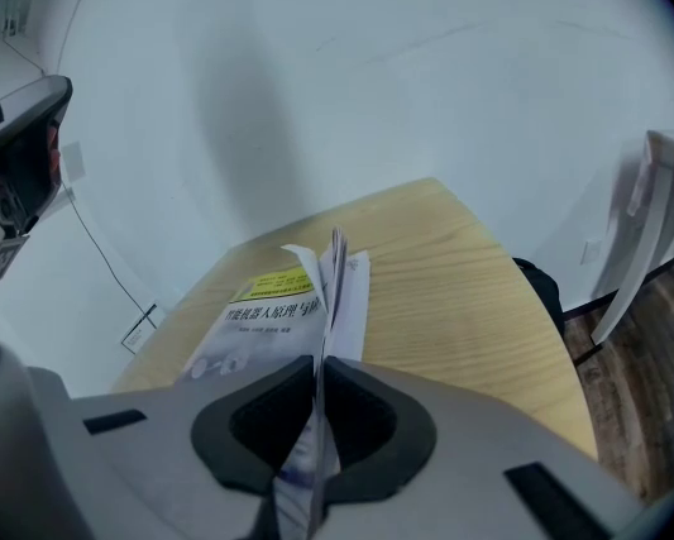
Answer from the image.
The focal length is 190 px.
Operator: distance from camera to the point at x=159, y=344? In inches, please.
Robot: 10.6 in
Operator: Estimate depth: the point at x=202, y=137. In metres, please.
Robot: 0.354 m
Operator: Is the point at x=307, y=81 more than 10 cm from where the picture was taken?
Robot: yes
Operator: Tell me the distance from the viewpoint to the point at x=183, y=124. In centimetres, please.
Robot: 33.0 cm
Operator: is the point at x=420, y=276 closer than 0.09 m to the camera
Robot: no
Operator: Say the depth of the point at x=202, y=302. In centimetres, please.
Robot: 32.8 cm
